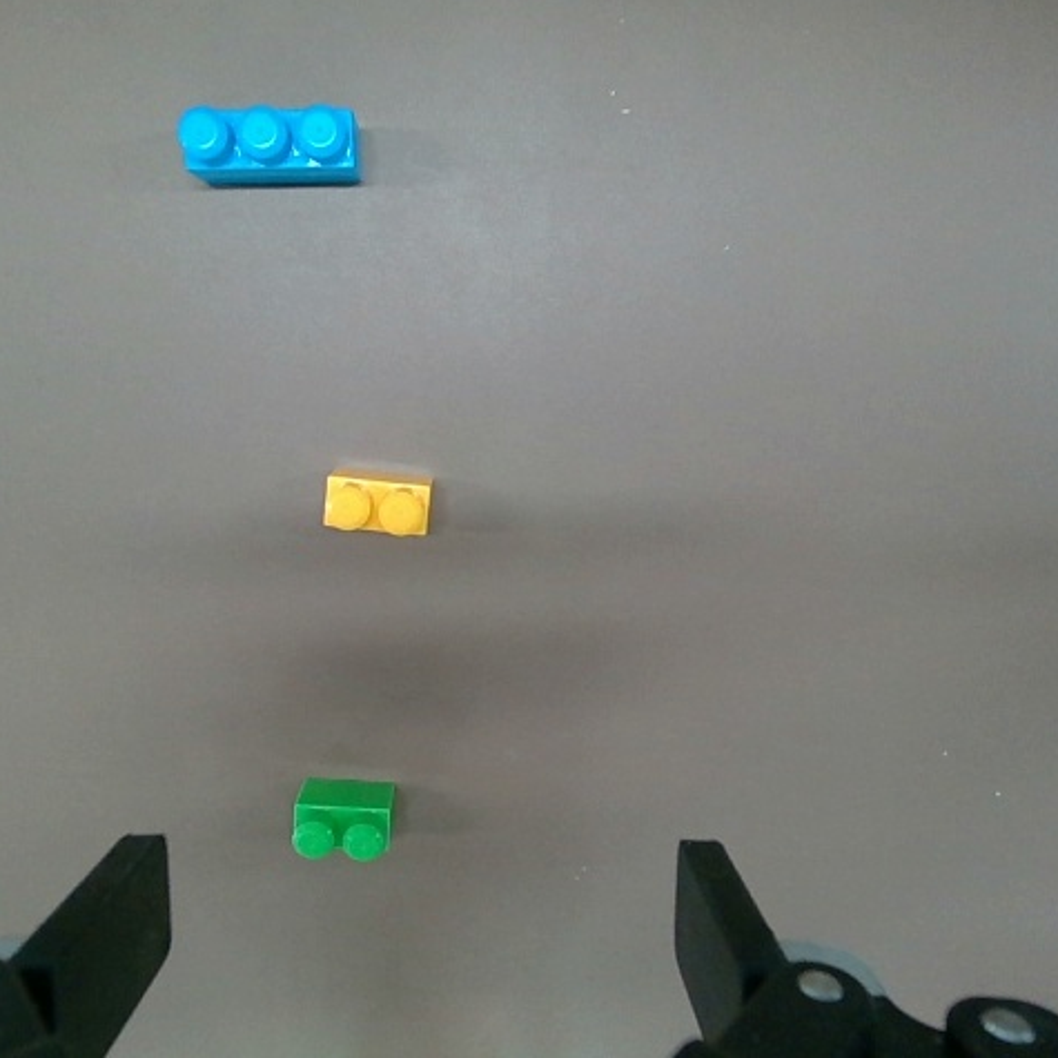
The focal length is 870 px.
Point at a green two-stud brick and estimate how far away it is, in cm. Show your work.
Position in the image: (348, 814)
Edges: (294, 816), (394, 823)
Apparent span = sqrt((394 - 294)^2 + (823 - 816)^2) = 100 px
Real span: about 6.5 cm
Depth = focal length * real span / apparent span = 870 * 6.5 / 100 = 56.5 cm
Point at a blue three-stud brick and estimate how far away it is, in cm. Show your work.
Position in the image: (234, 145)
Edges: (183, 147), (357, 143)
Apparent span = sqrt((357 - 183)^2 + (147 - 143)^2) = 174 px
Real span: about 9.4 cm
Depth = focal length * real span / apparent span = 870 * 9.4 / 174 = 47.0 cm
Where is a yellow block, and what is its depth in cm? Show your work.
Position in the image: (381, 502)
Edges: (325, 497), (429, 508)
Apparent span = sqrt((429 - 325)^2 + (508 - 497)^2) = 105 px
Real span: about 6.2 cm
Depth = focal length * real span / apparent span = 870 * 6.2 / 105 = 51.4 cm
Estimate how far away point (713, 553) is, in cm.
57.2
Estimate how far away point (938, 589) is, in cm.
58.1
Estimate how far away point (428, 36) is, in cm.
50.1
